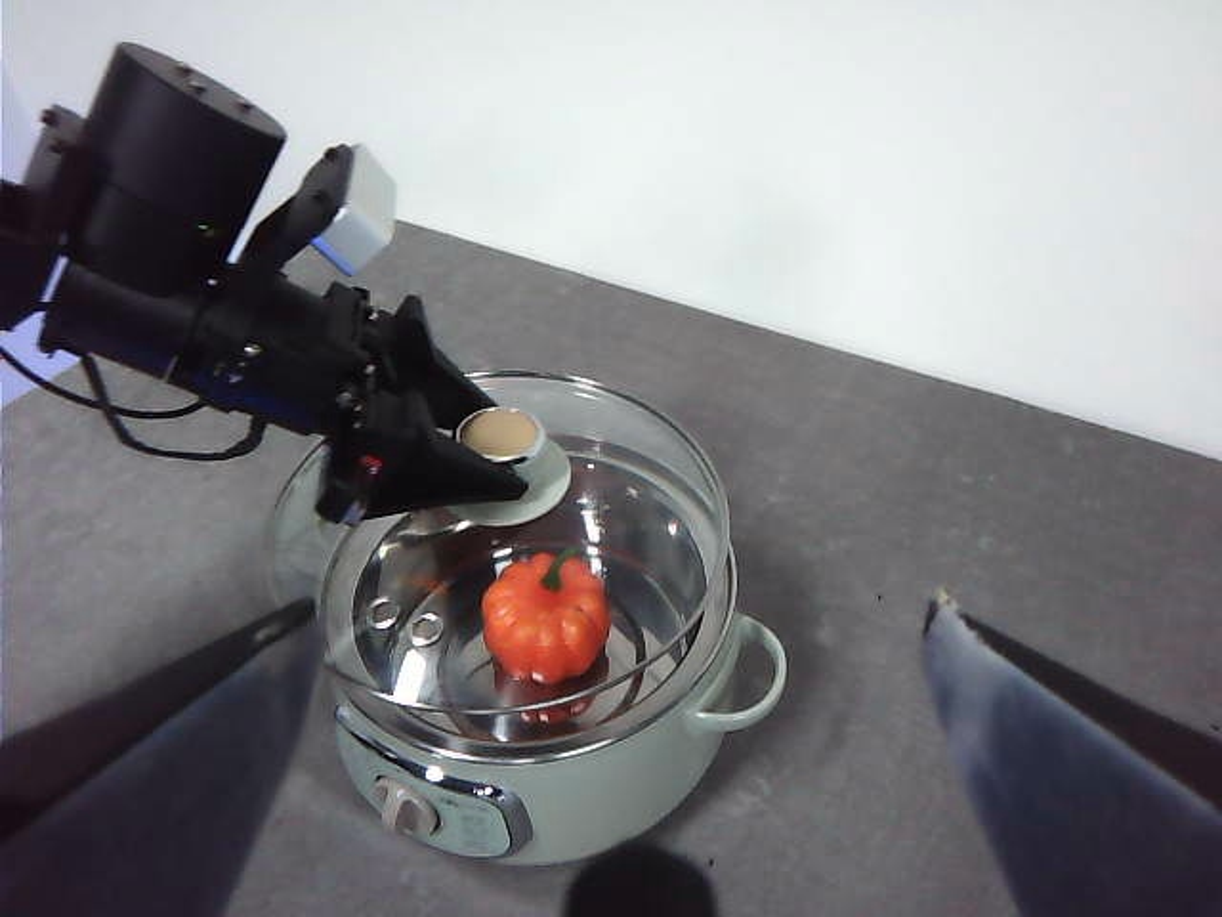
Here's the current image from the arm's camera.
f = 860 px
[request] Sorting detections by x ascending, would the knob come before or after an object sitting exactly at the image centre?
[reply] before
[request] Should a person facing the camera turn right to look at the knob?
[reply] yes
